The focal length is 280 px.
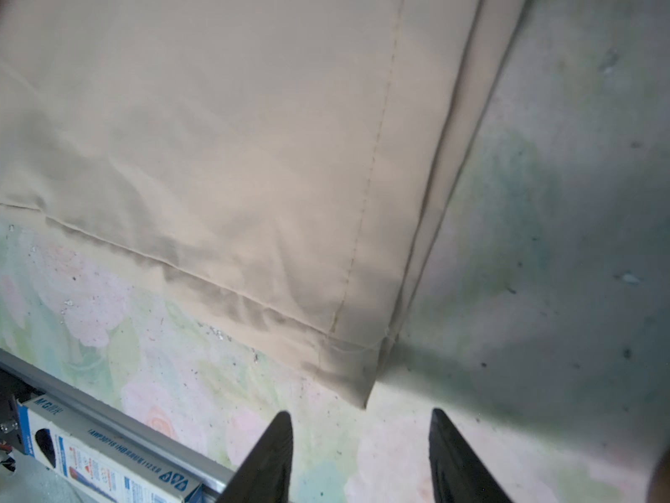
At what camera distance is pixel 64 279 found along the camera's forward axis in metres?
0.210

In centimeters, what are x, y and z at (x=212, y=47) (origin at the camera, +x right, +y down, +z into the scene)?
(-4.9, -7.6, 12.0)

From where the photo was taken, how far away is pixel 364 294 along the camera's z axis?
115 millimetres

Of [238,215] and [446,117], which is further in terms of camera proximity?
[238,215]

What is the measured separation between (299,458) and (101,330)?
0.159 m

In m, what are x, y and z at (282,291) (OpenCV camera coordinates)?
(-0.023, 0.017, 0.130)

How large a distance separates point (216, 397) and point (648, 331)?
19.5 cm

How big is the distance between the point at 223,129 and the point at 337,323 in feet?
0.299

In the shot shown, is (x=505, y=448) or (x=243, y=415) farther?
(x=243, y=415)

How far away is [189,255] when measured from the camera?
0.150 meters

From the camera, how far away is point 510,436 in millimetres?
102

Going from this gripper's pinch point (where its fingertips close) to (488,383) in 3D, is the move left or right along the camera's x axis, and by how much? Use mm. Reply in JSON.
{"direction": "right", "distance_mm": 52}

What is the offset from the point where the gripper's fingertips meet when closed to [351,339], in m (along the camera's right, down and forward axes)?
(0.002, -0.017, 0.029)

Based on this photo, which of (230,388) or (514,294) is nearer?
(514,294)

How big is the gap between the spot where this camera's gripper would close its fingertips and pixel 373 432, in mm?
44

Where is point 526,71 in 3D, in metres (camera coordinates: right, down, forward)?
(0.057, -0.050, 0.081)

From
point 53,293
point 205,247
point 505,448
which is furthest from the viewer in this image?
point 53,293

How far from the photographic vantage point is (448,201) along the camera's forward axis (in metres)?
0.096

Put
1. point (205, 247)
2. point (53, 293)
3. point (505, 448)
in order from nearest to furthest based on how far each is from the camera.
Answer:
1. point (505, 448)
2. point (205, 247)
3. point (53, 293)

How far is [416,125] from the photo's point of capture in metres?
0.095

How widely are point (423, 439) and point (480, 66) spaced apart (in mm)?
132

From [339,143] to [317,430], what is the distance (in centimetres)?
12.6

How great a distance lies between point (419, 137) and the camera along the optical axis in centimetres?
9.5

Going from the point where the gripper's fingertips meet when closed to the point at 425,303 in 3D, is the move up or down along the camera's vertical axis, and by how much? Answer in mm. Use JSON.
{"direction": "up", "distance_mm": 34}

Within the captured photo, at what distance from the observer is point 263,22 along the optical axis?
10.9 cm

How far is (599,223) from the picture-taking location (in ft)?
0.262

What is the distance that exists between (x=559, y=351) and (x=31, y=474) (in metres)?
0.481
